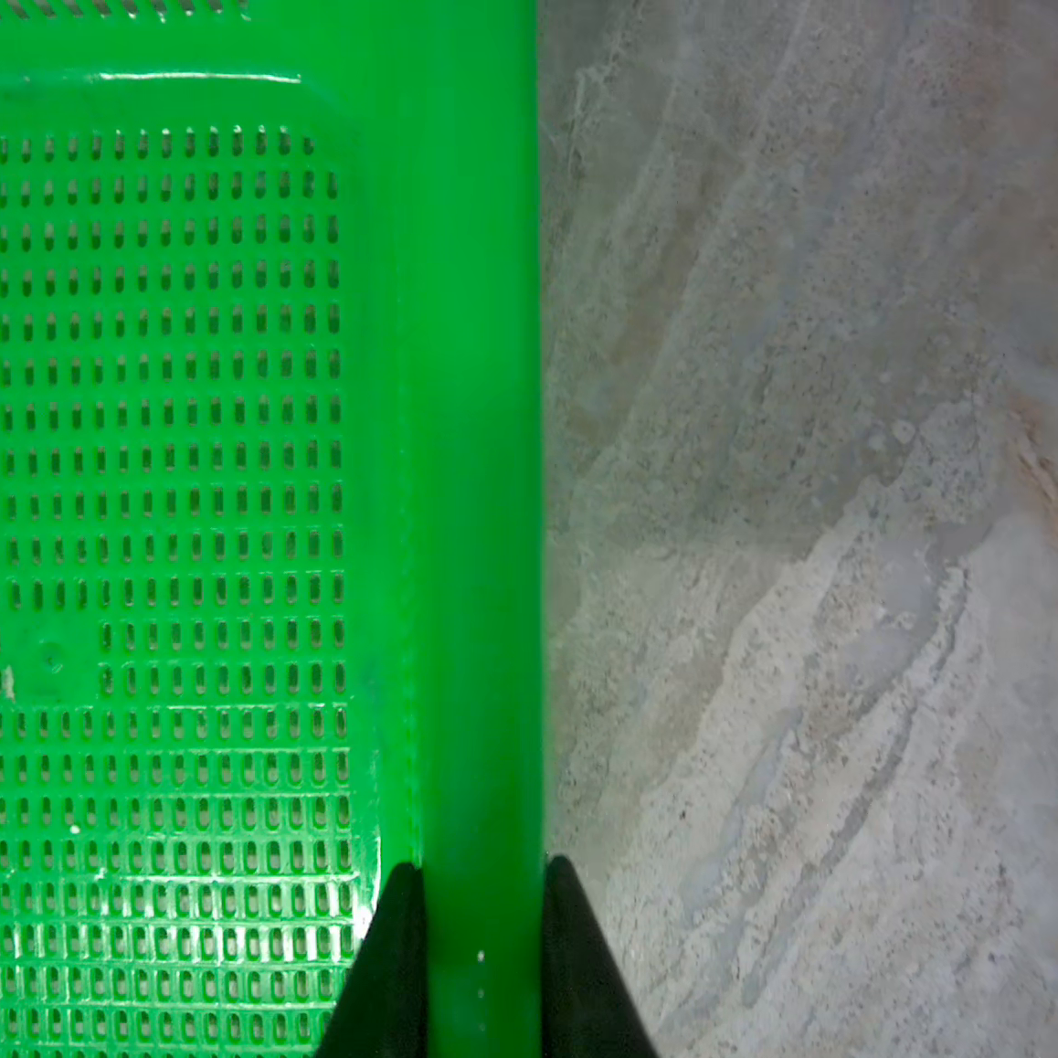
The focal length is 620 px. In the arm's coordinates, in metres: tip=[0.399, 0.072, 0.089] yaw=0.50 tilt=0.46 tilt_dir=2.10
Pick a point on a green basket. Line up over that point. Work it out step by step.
Green basket: pixel (481, 474)
Where the gripper would land: (477, 893)
Offset right in the picture ≈ 0.001 m
Offset up in the picture ≈ 0.058 m
Picture right, in the arm's axes = (cos(yaw), sin(yaw)) = (cos(0.50), sin(0.50)) = (0.878, 0.479)
Picture up, in the arm's axes = (-sin(yaw), cos(yaw)) = (-0.479, 0.878)
Move = offset right × picture right + offset up × picture up = 0.001 × (0.878, 0.479) + 0.058 × (-0.479, 0.878) = (-0.027, 0.051) m
New position = tip + move = (0.399, 0.072) + (-0.027, 0.051) = (0.372, 0.123) m
Length of the move = √((-0.027)² + 0.051²) = 0.058 m
Lined up to begin with (within 0.02 m)? 0.058 ≥ 0.02, so no
